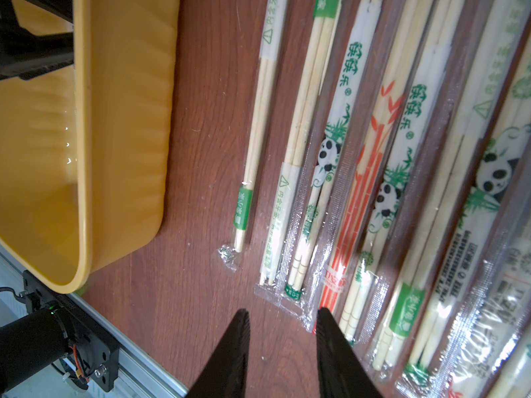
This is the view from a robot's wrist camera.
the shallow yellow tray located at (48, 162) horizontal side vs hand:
left
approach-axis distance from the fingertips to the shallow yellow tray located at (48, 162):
13.9 centimetres
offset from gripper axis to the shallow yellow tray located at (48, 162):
23.0 centimetres to the left; 2.1 centimetres up
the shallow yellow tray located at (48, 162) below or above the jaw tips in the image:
above
